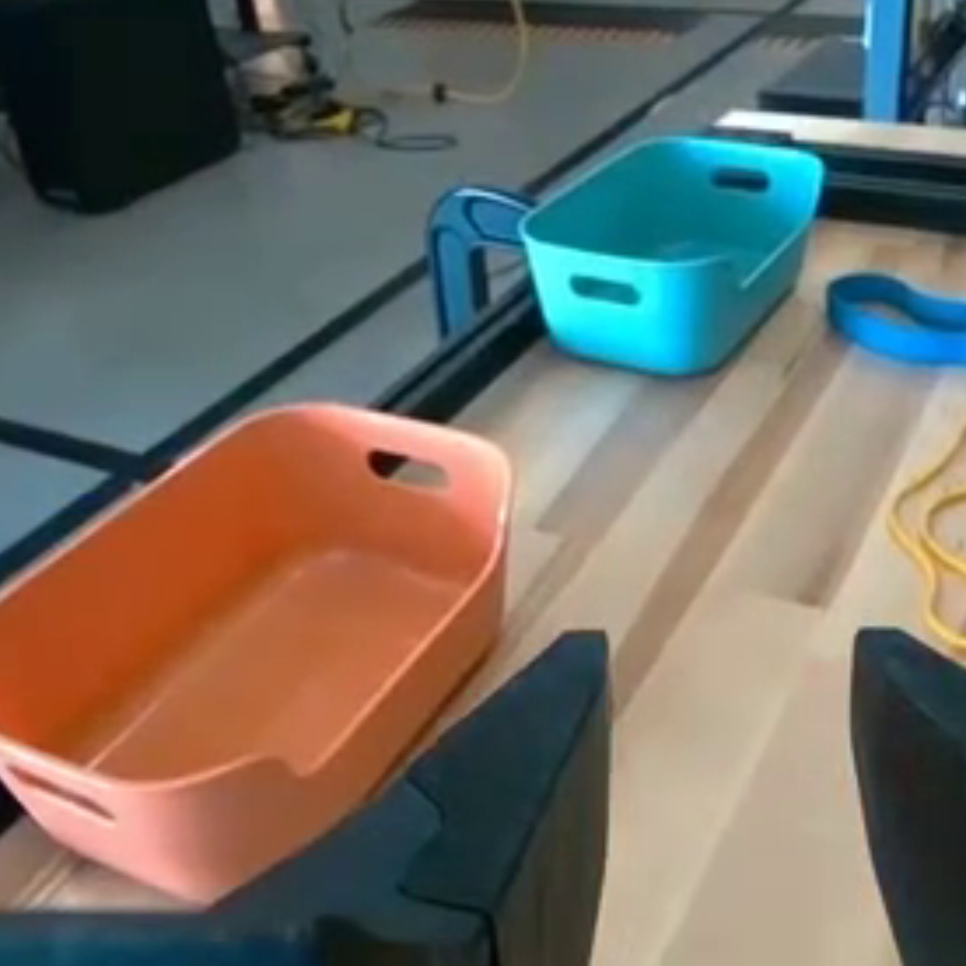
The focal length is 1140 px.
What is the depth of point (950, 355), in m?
0.50
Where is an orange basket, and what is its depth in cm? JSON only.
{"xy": [194, 684], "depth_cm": 34.8}
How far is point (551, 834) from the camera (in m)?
0.07
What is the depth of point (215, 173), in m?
3.39
